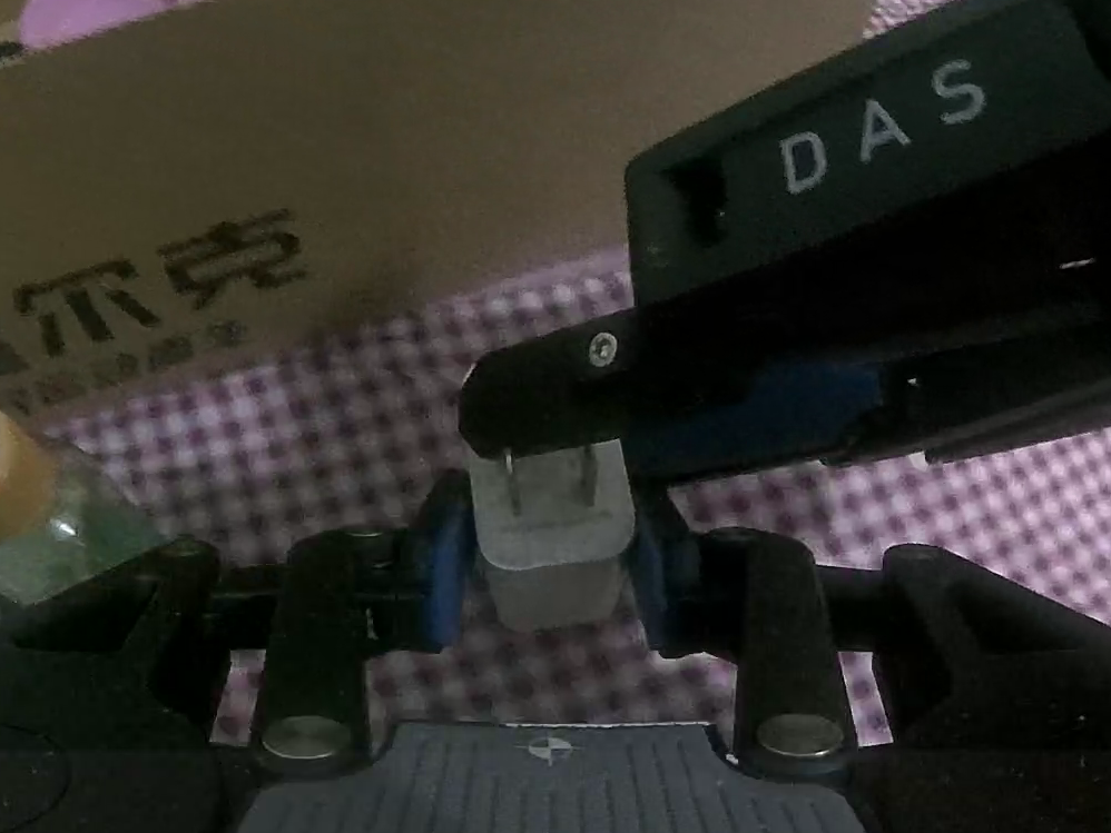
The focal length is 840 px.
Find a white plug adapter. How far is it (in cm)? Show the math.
Position in the image: (549, 536)
Opposite edges: (477, 544), (634, 526)
Apparent size = √((634 − 477)² + (544 − 526)²) = 158 px
Real size ≈ 2.4 cm
Distance = focal length × real size ÷ apparent size = 840 × 2.4 ÷ 158 = 12.8 cm
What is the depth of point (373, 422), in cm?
19.2
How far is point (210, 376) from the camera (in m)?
0.194
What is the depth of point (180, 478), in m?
0.178
